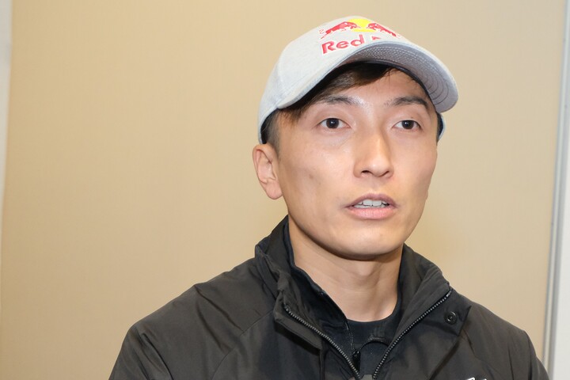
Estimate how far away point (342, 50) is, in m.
0.93
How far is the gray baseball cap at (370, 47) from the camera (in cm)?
100.0
